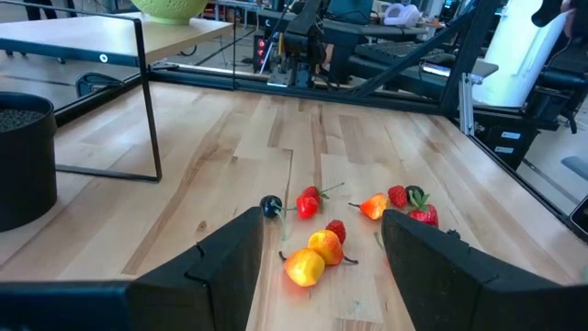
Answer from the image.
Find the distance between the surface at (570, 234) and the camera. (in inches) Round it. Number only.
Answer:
15
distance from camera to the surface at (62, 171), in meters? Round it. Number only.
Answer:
0.35
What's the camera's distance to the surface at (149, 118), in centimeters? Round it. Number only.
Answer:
33
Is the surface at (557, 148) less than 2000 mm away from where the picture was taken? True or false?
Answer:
True
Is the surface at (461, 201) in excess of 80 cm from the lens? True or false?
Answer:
False
